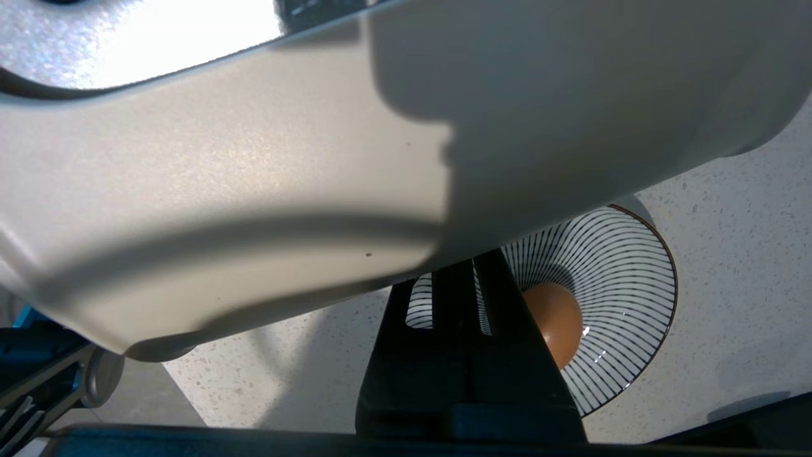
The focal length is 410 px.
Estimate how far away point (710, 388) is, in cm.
34.0
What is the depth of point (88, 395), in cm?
55.7
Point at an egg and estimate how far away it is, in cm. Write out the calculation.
Pixel: (550, 302)
Edge pixels: (542, 283), (575, 351)
Span in the image = sqrt((575 - 542)^2 + (351 - 283)^2) = 76 px
Actual span ≈ 4.2 cm
Distance = focal length * actual span / span in the image = 410 * 4.2 / 76 = 22.7 cm
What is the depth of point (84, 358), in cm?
55.3
